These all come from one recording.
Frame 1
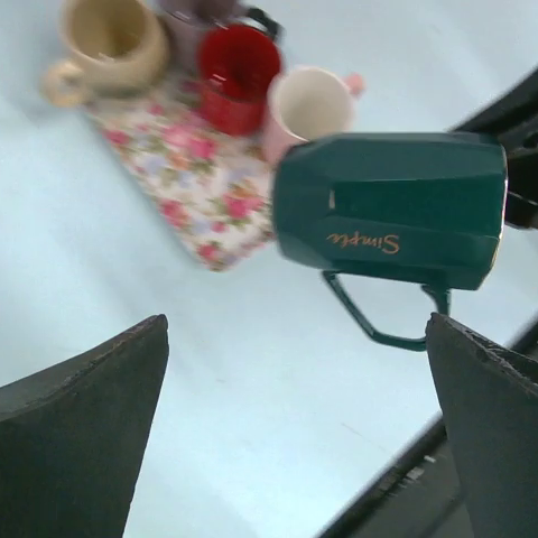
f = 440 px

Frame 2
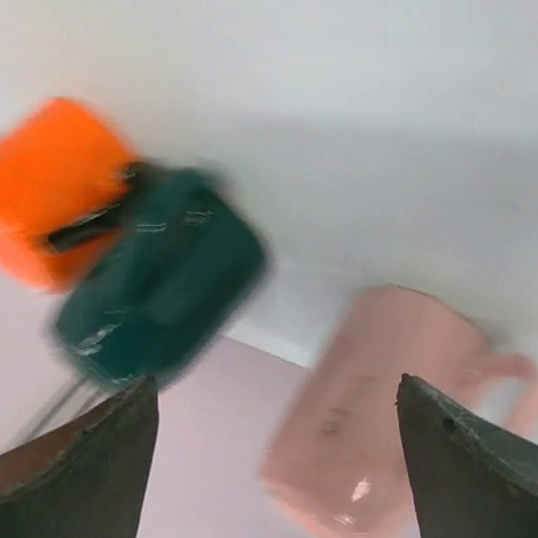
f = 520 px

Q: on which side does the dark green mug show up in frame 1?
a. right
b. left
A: a
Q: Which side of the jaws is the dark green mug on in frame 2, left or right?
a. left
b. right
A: a
